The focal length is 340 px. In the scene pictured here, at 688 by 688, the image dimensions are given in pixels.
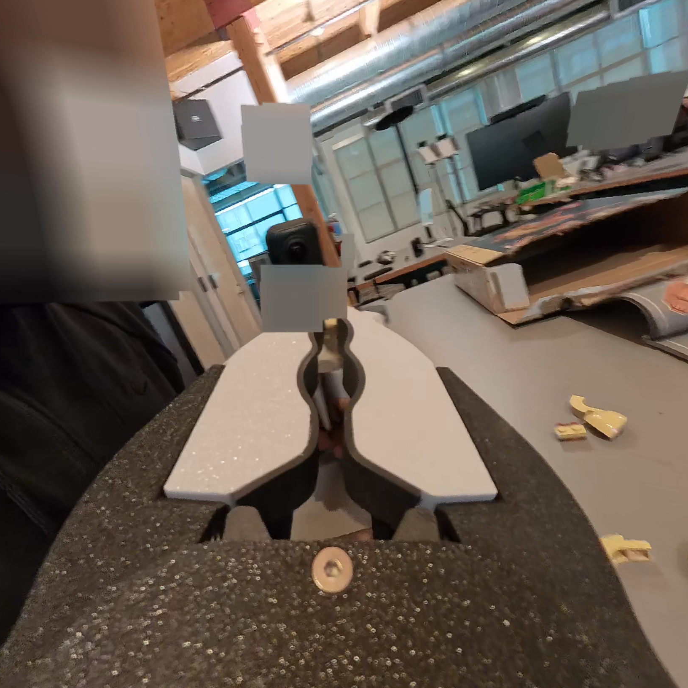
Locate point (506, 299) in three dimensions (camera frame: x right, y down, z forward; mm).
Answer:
(215, -59, 462)

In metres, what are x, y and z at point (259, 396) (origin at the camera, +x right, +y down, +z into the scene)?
(-0.022, 0.013, 0.084)

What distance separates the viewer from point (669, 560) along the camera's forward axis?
0.15 m

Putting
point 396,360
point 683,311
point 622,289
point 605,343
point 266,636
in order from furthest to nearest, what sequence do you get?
point 622,289 → point 605,343 → point 683,311 → point 396,360 → point 266,636

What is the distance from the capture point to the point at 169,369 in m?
0.41

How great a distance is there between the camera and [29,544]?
0.581 feet

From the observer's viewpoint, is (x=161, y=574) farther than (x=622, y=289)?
No

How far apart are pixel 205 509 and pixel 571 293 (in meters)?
0.44

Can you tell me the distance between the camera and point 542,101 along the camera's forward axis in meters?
4.46

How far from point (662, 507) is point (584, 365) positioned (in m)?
0.15

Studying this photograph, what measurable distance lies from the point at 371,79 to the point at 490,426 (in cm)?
555.6

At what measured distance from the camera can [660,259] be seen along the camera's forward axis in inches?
17.55

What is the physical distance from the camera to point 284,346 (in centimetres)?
10.2

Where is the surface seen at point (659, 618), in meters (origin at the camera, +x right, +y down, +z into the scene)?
(0.118, 0.103, 0.135)

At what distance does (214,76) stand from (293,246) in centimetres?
469.3

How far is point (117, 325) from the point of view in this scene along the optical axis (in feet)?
1.15

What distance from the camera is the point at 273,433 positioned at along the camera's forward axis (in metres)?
0.07

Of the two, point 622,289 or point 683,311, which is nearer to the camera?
point 683,311

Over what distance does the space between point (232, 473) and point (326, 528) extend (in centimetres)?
19.5

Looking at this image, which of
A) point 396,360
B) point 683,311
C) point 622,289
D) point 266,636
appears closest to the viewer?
point 266,636

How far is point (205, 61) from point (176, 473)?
437.9 centimetres

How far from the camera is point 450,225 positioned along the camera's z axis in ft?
16.34
